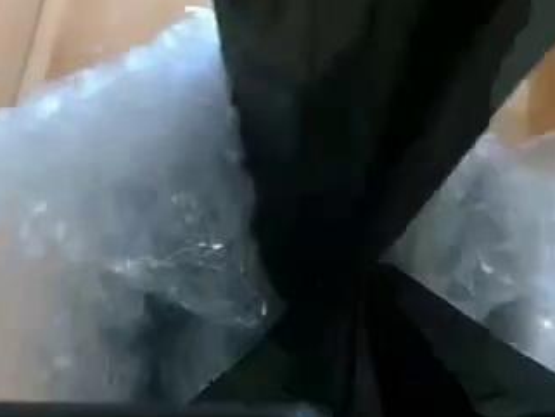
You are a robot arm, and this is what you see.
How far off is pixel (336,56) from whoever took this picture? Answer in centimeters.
Approximately 6.2 cm
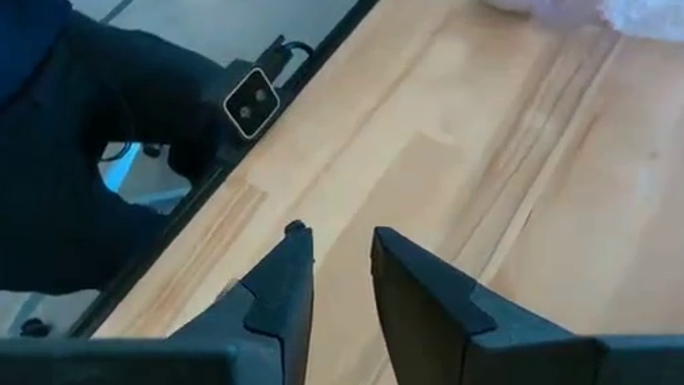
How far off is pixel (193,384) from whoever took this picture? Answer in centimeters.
Approximately 3.6 cm
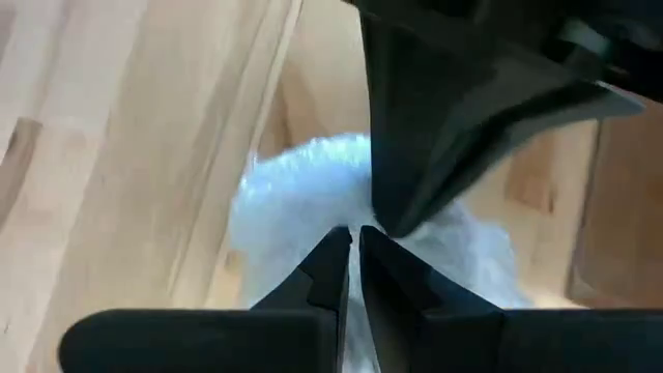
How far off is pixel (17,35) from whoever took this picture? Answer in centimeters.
Approximately 18.9 cm
